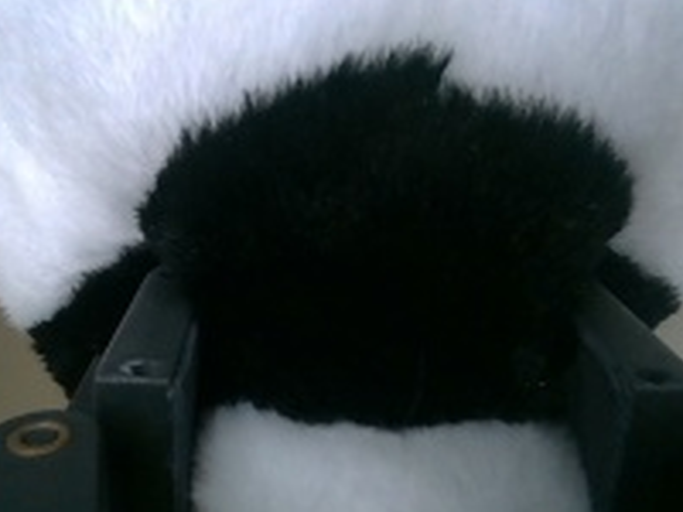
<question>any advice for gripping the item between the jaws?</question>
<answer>Close gently and get a deep grip, since it's soft and will squash before it feels secure.</answer>
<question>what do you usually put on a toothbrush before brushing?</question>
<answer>Toothpaste</answer>
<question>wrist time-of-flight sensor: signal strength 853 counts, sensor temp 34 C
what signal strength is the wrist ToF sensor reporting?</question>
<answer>It's reporting 853 counts.</answer>
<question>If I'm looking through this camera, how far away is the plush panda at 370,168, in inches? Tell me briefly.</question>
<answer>Roughly 3.1 inches from the viewpoint.</answer>
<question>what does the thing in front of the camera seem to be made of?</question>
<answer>It looks like soft, fluffy plush fabric, probably synthetic fur.</answer>
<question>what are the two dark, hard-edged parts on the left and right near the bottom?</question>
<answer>Those look like the gripper's own fingers.</answer>
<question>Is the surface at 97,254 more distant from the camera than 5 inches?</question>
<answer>No.</answer>
